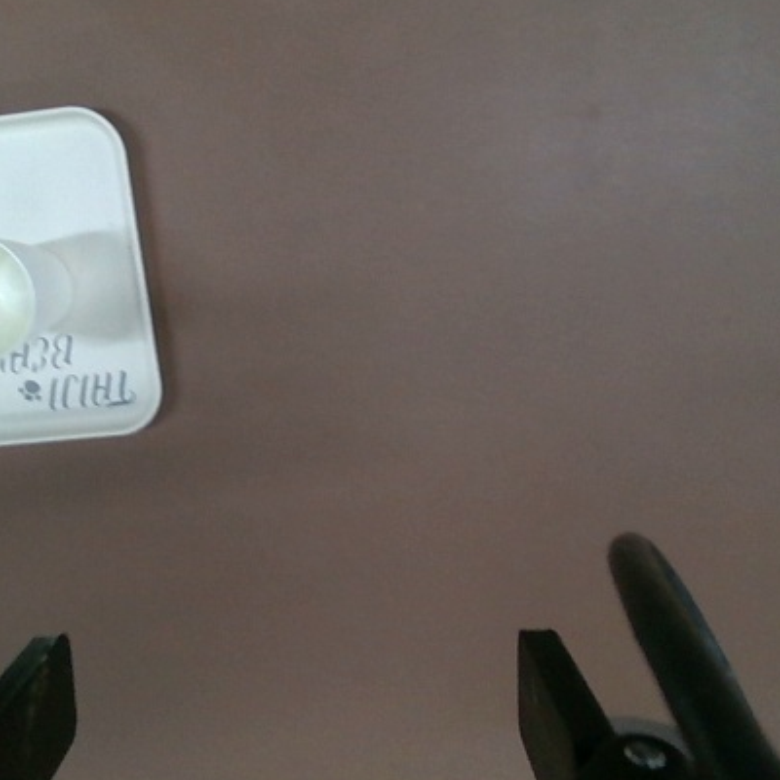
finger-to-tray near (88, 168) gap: 424 mm
